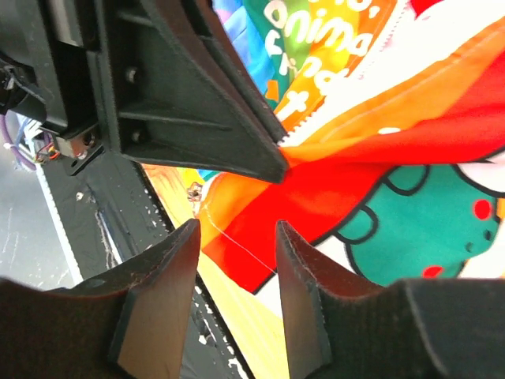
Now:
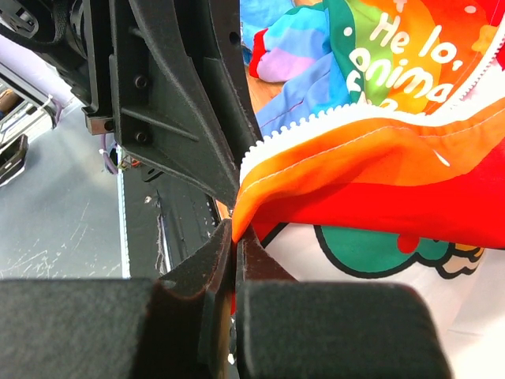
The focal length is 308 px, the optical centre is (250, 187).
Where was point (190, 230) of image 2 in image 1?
[134, 222]
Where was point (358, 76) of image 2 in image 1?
[277, 36]
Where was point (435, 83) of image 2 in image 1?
[354, 33]
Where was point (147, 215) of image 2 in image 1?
[84, 213]
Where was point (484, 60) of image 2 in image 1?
[398, 5]
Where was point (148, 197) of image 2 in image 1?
[80, 193]
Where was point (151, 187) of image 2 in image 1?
[79, 181]
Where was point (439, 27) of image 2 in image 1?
out of view
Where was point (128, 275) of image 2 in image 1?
[80, 280]
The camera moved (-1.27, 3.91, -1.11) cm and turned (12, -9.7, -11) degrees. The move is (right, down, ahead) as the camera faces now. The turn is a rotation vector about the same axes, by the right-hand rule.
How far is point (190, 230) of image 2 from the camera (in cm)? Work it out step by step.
In image 1: (134, 222)
Lens distortion: small
Without the rotation = (134, 222) rotated by (-12, 9.7, 11) degrees = (177, 268)
Shift in y = 268 - 230 = 38 px
Pixels from centre = 268 - 187 = 81 px
Depth = (focal length · move down - pixels from centre · move ahead) / shift = (308 · 3.91 - 81 · (-1.11)) / 38 = (1204.28 - (-89.91)) / 38 = 1294.19 / 38 = 34.1 cm
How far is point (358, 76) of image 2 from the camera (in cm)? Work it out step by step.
In image 1: (277, 36)
Lens distortion: small
Without the rotation = (277, 36) rotated by (-12, 9.7, 11) degrees = (348, 118)
Shift in y = 118 - 76 = 42 px
Pixels from centre = 118 - 187 = -69 px
Depth = (focal length · move down - pixels from centre · move ahead) / shift = (308 · 3.91 - (-69) · (-1.11)) / 42 = (1204.28 - 76.59) / 42 = 1127.69 / 42 = 26.8 cm
